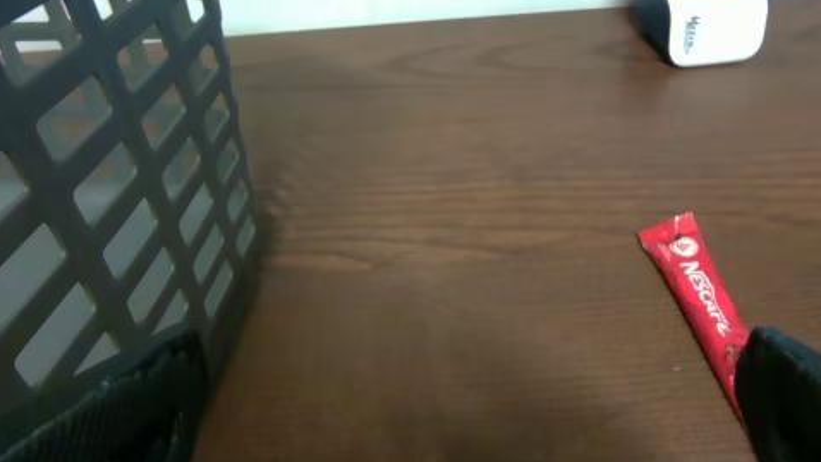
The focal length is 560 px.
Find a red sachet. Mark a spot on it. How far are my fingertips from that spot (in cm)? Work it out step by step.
Where the fingertips would meet: at (461, 356), depth: about 9.5 cm
Red sachet: at (672, 241), depth: about 31.3 cm
Ahead = object depth - fingertip depth = 31.3 - 9.5 = 21.8 cm
Right of the fingertips: about 11.6 cm
Down from the fingertips: about 1.3 cm
Distance = sqrt(ahead^2 + right^2 + down^2) = sqrt(21.8^2 + 11.6^2 + 1.3^2) = 24.7 cm
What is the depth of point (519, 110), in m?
0.45
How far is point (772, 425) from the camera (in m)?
0.09
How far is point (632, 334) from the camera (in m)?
0.28
